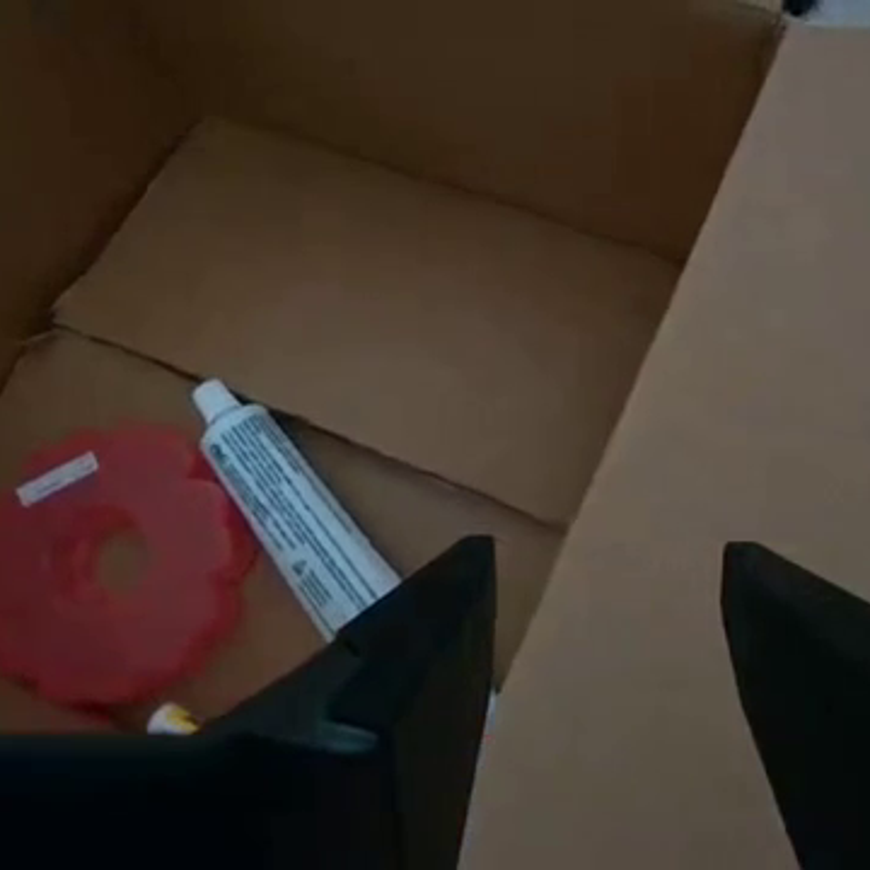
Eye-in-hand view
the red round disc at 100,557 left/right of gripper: left
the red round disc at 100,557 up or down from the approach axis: down
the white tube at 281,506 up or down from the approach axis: down
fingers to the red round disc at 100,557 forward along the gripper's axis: 8.0 in
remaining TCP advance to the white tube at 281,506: 8.0 in
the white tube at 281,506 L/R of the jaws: left
